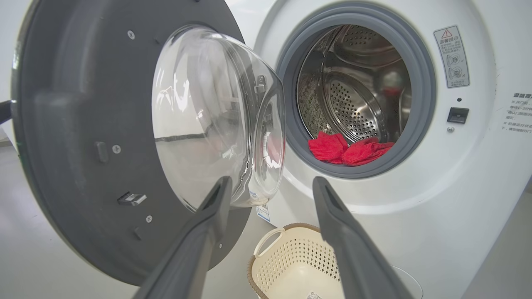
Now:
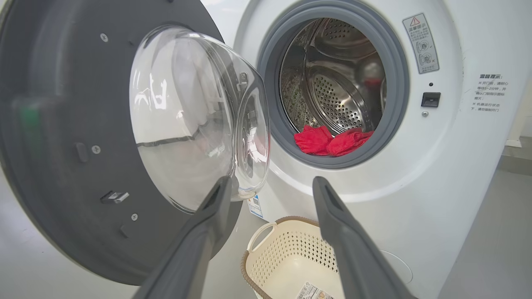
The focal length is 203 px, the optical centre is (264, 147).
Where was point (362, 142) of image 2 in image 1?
[379, 153]
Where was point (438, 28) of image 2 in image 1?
[471, 42]
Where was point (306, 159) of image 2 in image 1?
[320, 167]
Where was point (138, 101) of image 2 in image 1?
[160, 99]
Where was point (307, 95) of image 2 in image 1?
[322, 101]
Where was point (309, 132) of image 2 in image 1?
[324, 139]
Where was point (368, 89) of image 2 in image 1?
[386, 98]
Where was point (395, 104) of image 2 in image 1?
[420, 117]
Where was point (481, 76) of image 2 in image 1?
[515, 95]
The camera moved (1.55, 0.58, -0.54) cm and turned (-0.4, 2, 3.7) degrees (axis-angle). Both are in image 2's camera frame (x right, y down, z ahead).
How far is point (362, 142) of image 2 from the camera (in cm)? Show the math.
Same point in image 1: (379, 153)
Lens distortion: small
With the camera's turn undone = (379, 153) rotated by (0.4, -2, -3.7) degrees = (370, 144)
Parallax in x = 370 - 362 = 8 px, too small to triangulate
Estimated depth ≈ 44.2 cm
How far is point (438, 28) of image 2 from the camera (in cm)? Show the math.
Same point in image 1: (471, 42)
Lens distortion: too large to triangulate
Estimated depth ≈ 24.8 cm
